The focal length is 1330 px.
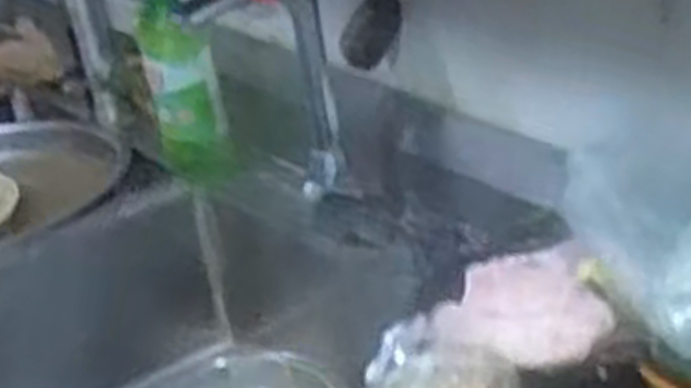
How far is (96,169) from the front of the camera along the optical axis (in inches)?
75.58

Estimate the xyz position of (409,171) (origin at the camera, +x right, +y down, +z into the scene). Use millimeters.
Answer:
(67, -24, 1397)

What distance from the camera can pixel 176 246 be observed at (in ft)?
5.506

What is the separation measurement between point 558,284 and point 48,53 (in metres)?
1.268

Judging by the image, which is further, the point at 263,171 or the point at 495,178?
the point at 263,171

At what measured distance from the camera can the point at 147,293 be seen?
167.6 cm

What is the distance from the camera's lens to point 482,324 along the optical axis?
40.35 inches

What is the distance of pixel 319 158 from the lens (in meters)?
1.405

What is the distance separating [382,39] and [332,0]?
0.407 ft

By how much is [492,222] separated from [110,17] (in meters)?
0.823

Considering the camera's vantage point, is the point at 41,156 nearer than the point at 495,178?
No

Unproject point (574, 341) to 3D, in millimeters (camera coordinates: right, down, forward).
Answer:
(170, 109, 975)

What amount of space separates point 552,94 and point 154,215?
2.148 ft

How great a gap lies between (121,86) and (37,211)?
0.697 feet

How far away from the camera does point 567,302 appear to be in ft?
3.253

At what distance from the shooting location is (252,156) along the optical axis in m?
1.648

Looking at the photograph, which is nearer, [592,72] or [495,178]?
[592,72]

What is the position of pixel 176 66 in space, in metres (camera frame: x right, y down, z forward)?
(-0.199, -0.150, 1.600)

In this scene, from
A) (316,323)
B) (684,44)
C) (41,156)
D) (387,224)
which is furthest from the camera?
(41,156)

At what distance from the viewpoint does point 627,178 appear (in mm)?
896

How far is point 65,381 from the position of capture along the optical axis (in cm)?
164.2

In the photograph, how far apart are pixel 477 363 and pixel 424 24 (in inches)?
20.03

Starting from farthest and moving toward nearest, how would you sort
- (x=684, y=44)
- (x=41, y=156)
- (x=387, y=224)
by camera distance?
(x=41, y=156) → (x=387, y=224) → (x=684, y=44)
